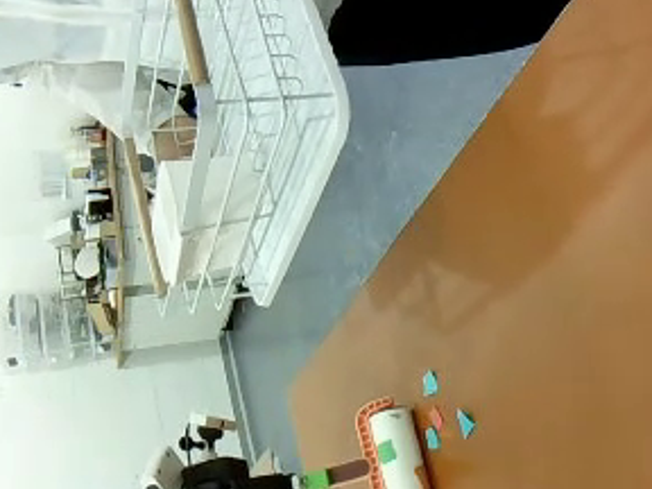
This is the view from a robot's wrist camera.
farther-by the surface at [48, 406] vs the surface at [408, 290]:
2.75 m.
farther-by the surface at [148, 345] vs the surface at [528, 168]:
3.32 m.
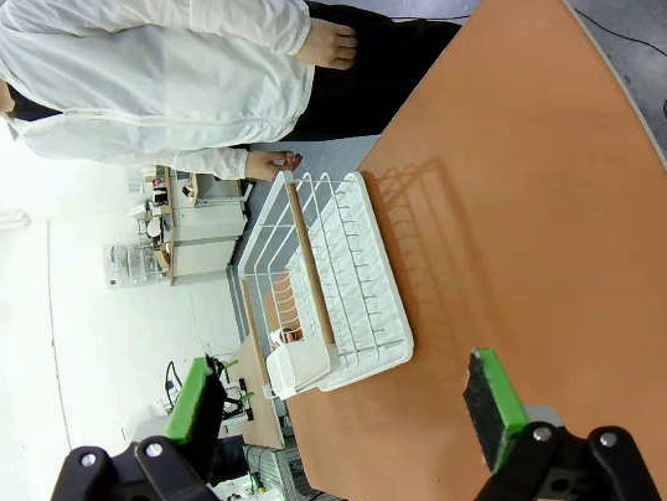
farther-by the surface at [130, 182] vs the surface at [637, 306]:
3.36 m.
farther-by the surface at [82, 243] vs the surface at [256, 108]:
2.82 m.
